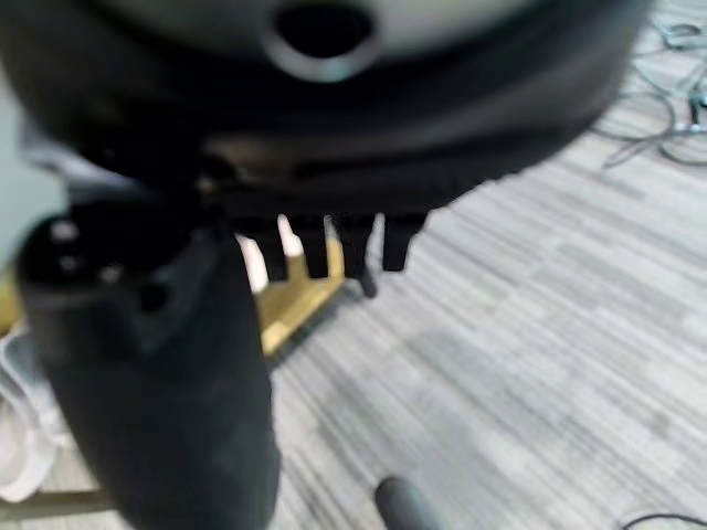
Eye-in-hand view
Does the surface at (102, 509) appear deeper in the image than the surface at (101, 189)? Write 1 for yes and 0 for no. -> 1
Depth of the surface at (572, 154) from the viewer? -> 68.7 centimeters
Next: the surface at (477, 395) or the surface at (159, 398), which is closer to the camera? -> the surface at (159, 398)
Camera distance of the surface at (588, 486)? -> 44.8 centimeters
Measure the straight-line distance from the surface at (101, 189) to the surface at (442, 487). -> 56.8 centimeters
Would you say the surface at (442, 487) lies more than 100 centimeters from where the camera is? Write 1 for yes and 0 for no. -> 0
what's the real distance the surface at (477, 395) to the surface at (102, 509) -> 56.2 centimeters
